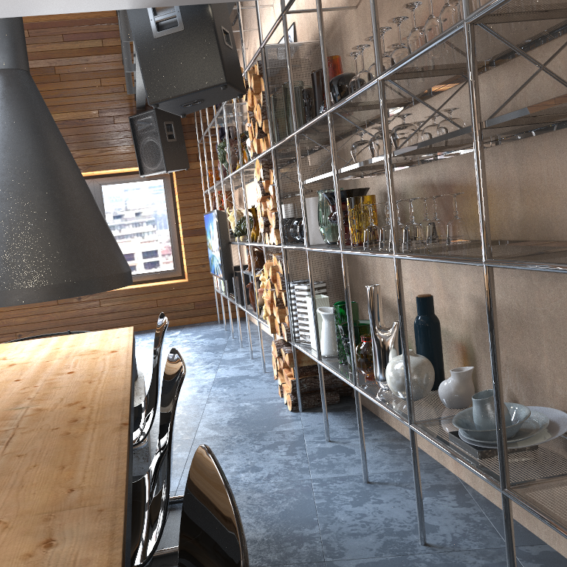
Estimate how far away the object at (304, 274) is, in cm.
402.2
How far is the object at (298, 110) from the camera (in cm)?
361.1
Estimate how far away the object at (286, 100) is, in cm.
381.5
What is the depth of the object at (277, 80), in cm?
392.0
